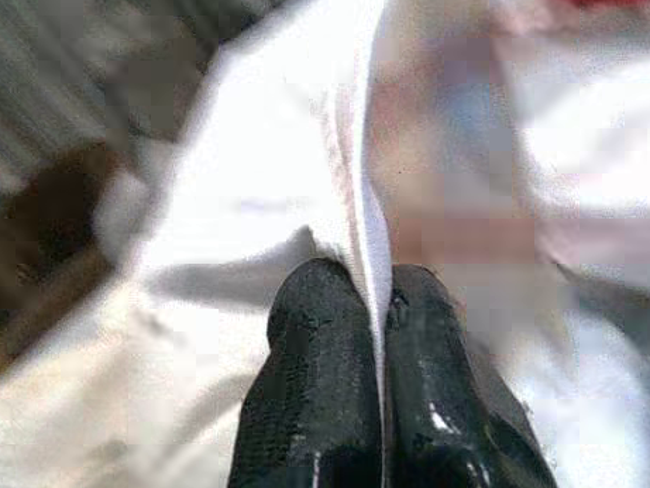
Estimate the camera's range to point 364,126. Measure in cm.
8.6 centimetres
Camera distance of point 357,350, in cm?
6.9 centimetres
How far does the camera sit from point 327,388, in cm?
6.4 centimetres
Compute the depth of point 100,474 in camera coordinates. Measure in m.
0.279 metres
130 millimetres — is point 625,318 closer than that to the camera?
Nope
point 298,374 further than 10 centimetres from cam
Nope
